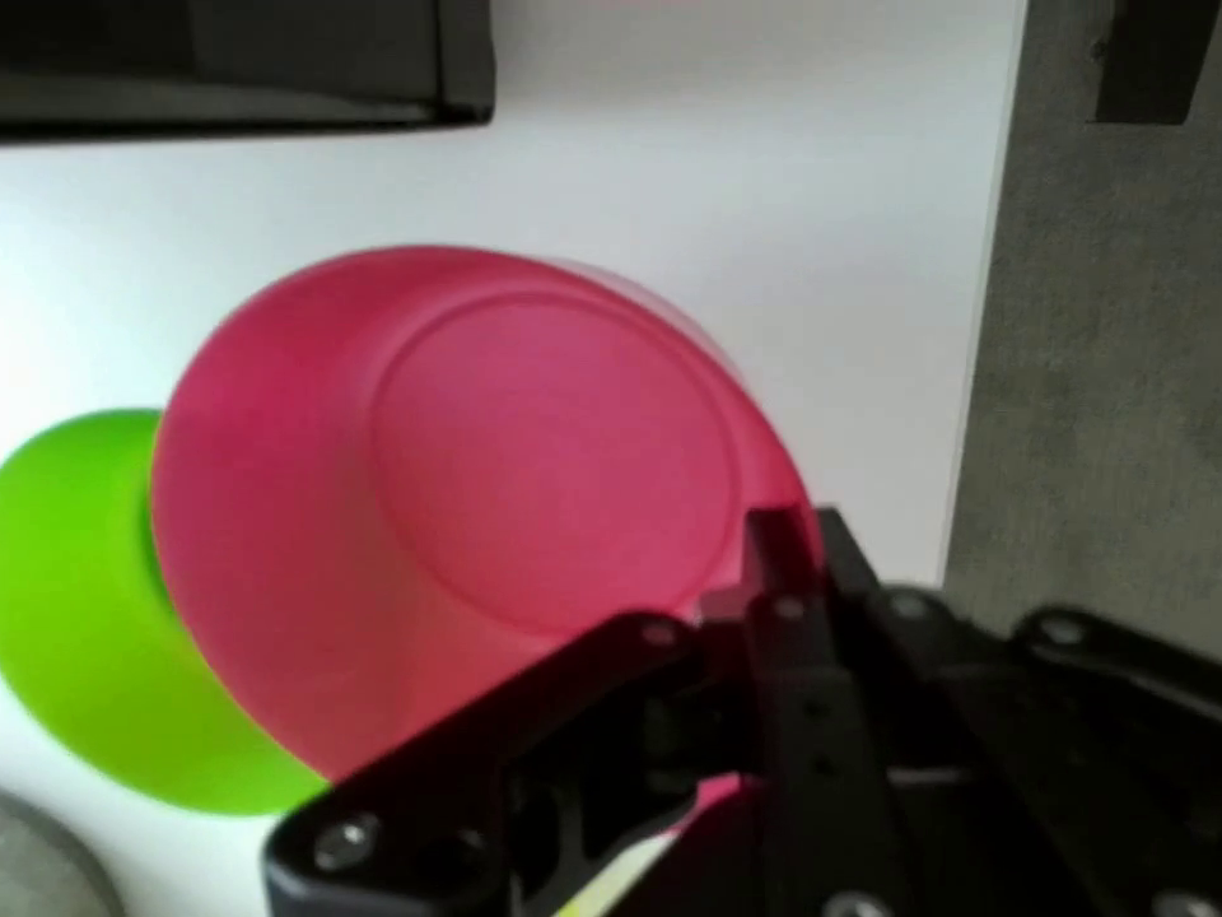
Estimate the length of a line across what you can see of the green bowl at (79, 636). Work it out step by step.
Actual size ≈ 11.3 cm
Edges: (32, 440), (197, 811)
Apparent size = √((197 - 32)² + (811 - 440)²) = 406 px
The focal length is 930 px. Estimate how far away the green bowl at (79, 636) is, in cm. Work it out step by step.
Depth = focal length · actual size / apparent size = 930 · 11.3 / 406 = 25.9 cm
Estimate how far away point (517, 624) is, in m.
0.220
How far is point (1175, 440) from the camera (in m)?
0.992
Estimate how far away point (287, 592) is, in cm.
20.2
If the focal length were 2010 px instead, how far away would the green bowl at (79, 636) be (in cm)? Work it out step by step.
Depth = focal length · actual size / apparent size = 2010 · 11.3 / 406 = 55.9 cm
